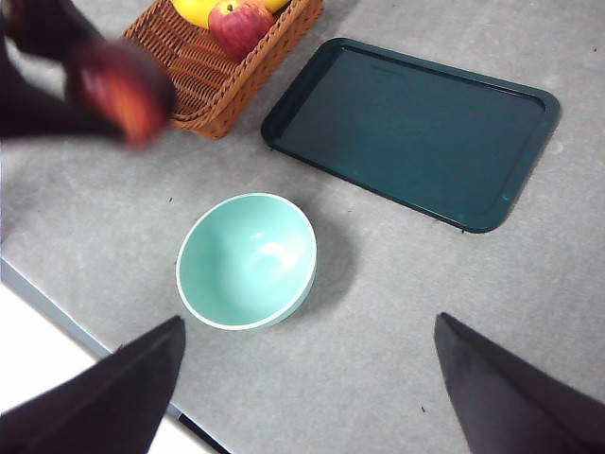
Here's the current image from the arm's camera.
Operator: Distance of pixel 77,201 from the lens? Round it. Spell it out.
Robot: Fifty centimetres
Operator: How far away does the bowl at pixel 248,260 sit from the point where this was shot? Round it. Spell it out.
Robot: Forty-one centimetres
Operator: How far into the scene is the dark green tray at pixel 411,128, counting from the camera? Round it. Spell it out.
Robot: Forty-three centimetres
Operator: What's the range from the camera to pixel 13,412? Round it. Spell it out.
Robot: Seven centimetres
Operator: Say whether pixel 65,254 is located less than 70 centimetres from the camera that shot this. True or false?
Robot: True
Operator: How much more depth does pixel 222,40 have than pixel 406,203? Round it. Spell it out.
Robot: Eight centimetres
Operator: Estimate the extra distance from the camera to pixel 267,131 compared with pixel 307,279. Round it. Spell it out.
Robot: Thirteen centimetres
